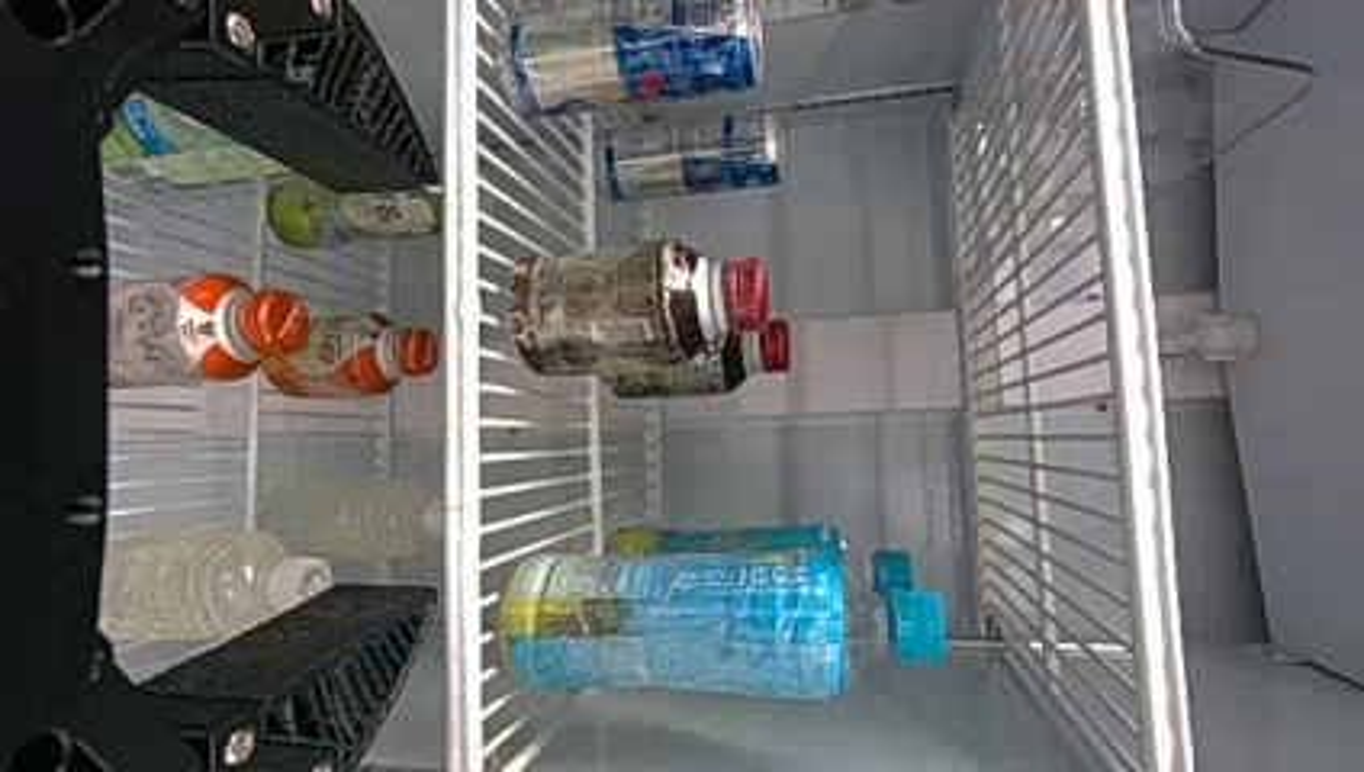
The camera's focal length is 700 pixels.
If this photo were flipped horizontally, left to right, would the red-capped bottle at <197, 329> be on the left or right side of the dark bottle at <619, 310>? -> right
From the camera's view, would pushing the dark bottle at <619, 310> on its left side make it slide toward the red-capped bottle at <197, 329>? -> no
